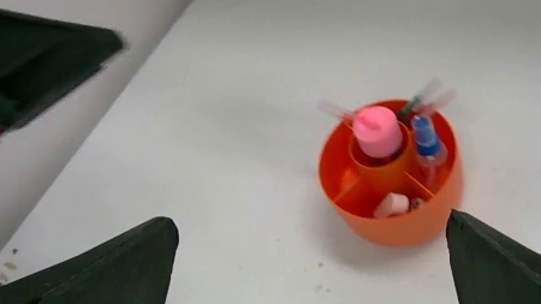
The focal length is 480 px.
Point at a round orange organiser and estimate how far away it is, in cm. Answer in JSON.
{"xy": [363, 184], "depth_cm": 48.5}
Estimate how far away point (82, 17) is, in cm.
82.0
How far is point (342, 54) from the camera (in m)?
0.729
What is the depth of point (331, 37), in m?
0.756
